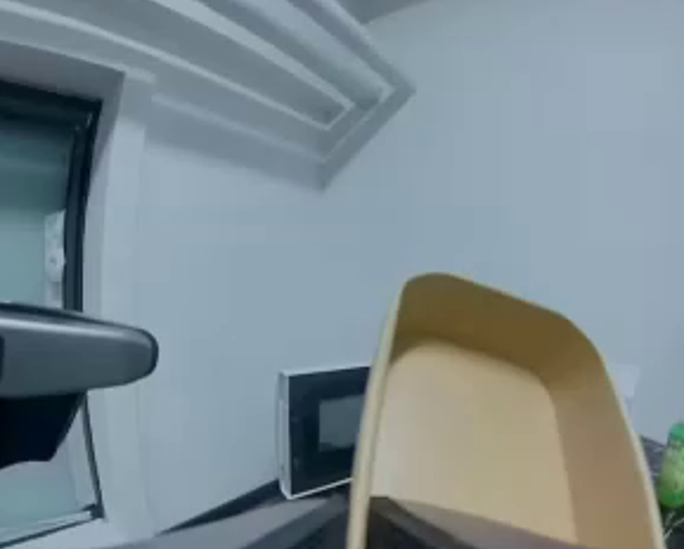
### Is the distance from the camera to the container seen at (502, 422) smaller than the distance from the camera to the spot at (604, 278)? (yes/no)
Yes

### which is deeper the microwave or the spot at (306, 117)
The spot at (306, 117)

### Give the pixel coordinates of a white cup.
I don't see the white cup anywhere in the frame.

